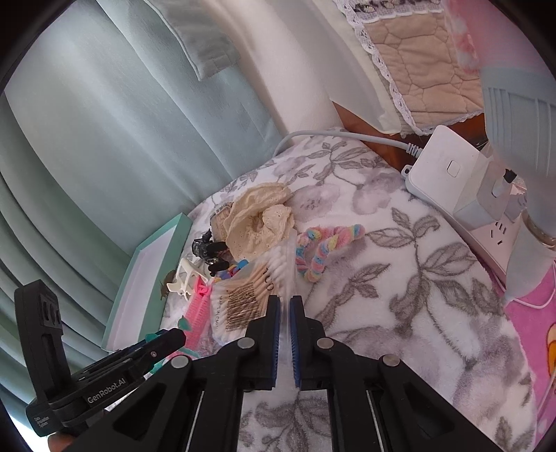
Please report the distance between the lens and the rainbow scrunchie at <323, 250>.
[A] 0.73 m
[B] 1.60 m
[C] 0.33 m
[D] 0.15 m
D
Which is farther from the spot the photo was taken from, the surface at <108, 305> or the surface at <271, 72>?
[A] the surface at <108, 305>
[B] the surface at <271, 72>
A
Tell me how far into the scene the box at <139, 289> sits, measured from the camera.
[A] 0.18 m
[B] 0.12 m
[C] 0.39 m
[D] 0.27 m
C
